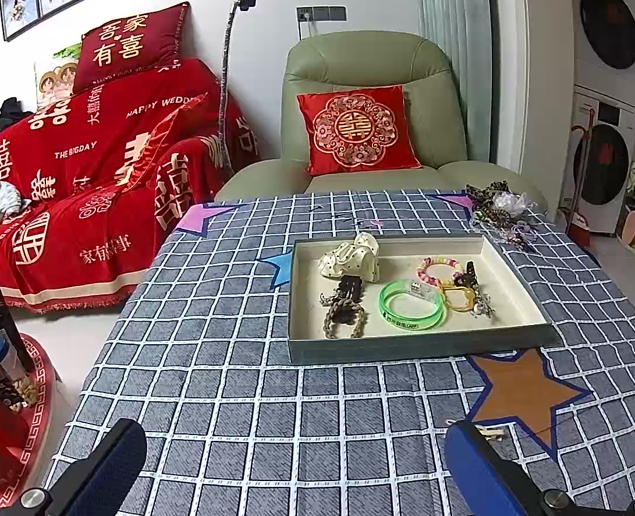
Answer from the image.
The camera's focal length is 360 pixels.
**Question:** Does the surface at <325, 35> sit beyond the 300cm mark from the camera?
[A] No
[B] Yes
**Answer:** [A]

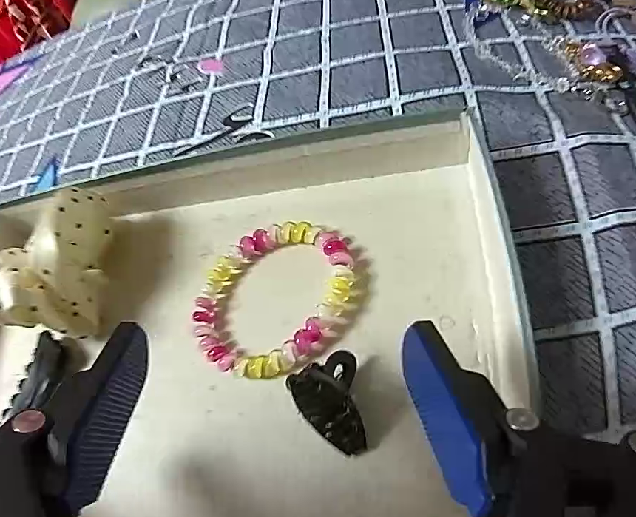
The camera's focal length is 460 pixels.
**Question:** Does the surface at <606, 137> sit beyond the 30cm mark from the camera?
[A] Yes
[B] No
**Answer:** [B]

